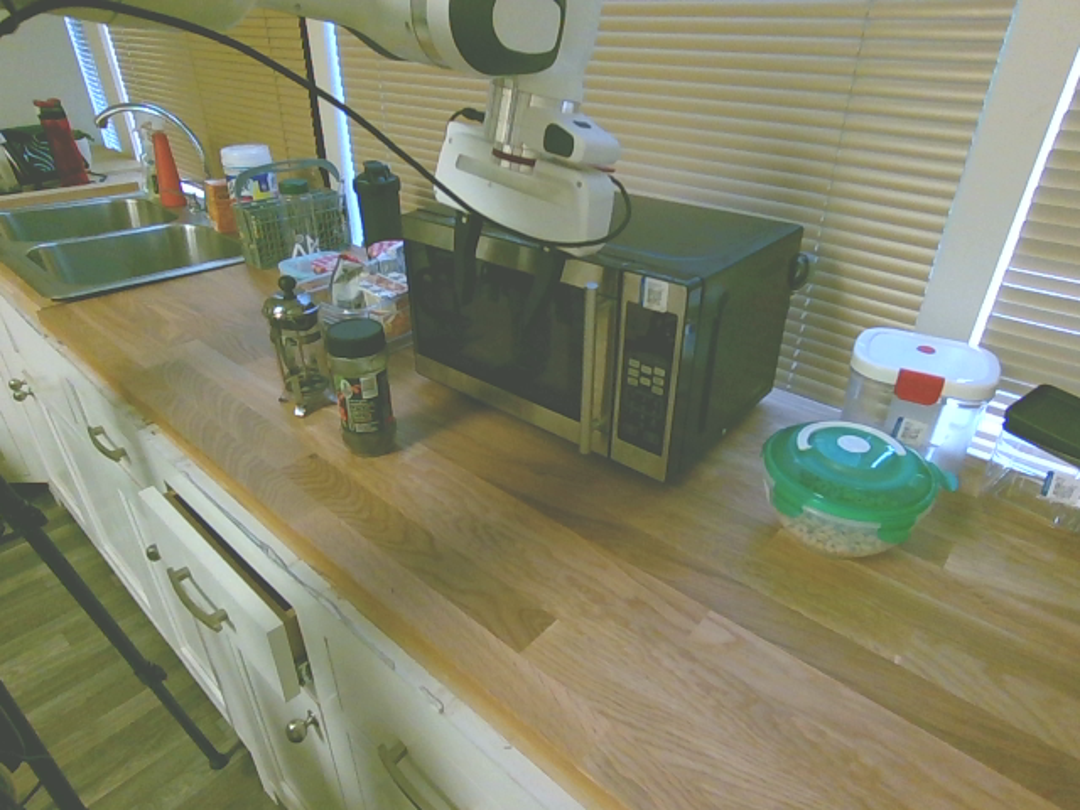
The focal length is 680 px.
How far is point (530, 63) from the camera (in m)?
0.52
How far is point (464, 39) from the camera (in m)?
0.49
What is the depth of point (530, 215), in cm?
62.3
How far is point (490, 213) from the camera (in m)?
0.65
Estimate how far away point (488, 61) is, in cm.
50.3
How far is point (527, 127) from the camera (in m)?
0.57
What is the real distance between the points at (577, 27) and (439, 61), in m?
0.12
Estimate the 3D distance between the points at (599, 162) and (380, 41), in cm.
20.5
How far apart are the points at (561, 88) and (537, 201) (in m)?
0.10
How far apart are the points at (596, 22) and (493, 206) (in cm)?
17.9
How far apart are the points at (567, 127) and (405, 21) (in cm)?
14.8
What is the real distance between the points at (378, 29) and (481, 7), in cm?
11.5
